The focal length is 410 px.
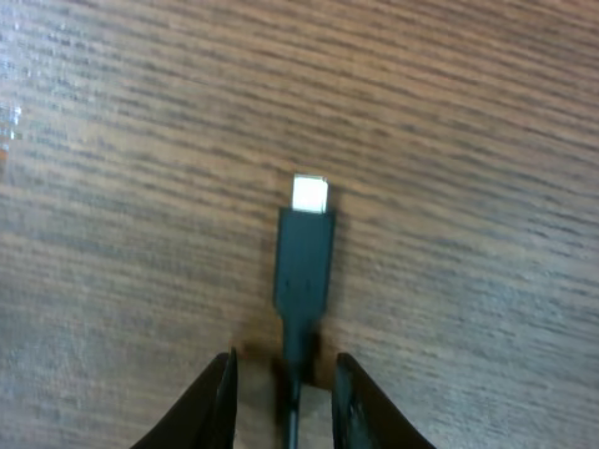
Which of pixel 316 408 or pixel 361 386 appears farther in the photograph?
pixel 316 408

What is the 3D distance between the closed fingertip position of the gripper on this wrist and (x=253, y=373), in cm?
0.8

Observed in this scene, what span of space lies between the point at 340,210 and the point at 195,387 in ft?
0.155

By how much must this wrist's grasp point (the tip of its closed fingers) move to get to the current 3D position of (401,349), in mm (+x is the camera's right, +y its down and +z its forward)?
(28, -4, 4)

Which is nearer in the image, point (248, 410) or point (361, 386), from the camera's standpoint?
point (361, 386)

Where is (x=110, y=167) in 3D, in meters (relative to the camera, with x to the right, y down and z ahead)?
(-0.041, -0.012, 0.087)

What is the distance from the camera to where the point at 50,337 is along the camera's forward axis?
92 millimetres

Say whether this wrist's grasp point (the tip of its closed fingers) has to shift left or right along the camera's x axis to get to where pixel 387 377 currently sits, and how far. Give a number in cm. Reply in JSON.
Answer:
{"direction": "right", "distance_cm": 2.5}

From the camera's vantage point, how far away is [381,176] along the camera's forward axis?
91mm

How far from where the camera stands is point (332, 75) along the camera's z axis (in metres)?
0.087

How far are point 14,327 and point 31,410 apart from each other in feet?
0.071

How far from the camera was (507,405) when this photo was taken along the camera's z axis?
0.338 ft

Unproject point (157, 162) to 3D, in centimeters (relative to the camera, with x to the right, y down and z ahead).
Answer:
(-3.1, -1.4, 8.7)

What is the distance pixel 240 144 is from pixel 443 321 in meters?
0.063

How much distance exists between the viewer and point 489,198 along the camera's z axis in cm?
9.4

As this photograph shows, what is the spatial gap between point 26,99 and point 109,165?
22mm

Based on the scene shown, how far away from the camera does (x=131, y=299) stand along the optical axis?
9.2 centimetres

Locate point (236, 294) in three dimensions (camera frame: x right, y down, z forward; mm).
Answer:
(-15, 16, 93)

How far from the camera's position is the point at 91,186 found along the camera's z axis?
0.087 meters

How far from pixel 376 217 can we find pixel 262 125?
0.107 ft

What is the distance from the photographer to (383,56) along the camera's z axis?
0.087 m

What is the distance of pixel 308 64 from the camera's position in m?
0.086

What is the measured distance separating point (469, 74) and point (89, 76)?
0.268 ft
